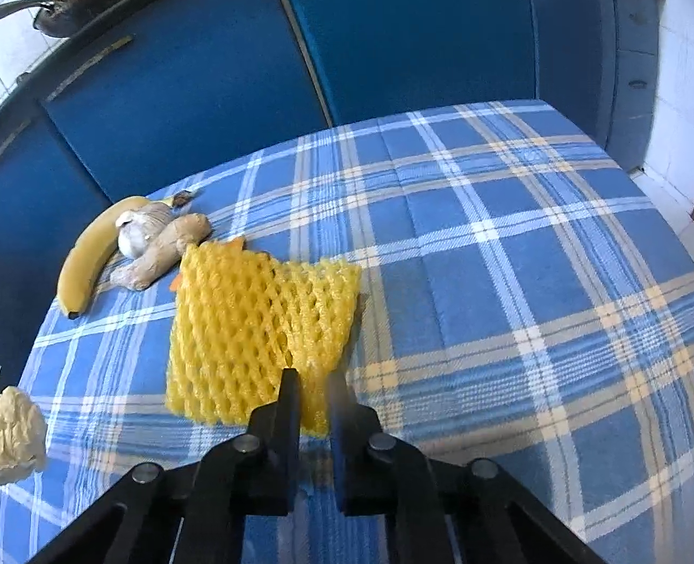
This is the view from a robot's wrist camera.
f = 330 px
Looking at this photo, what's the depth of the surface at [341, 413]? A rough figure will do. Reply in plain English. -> The surface at [341, 413] lies at roughly 93 mm from the camera.
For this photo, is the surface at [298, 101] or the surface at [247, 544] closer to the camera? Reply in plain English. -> Between the surface at [298, 101] and the surface at [247, 544], the lens is nearest to the surface at [247, 544].
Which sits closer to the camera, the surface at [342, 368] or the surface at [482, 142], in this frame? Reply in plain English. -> Of the surface at [342, 368] and the surface at [482, 142], the shallower in depth is the surface at [342, 368].
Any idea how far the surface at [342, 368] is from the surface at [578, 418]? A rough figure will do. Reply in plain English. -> The Euclidean distance from the surface at [342, 368] to the surface at [578, 418] measures 106 mm.
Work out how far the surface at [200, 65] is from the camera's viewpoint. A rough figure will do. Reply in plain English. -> The z-distance from the camera to the surface at [200, 65] is 351 mm.
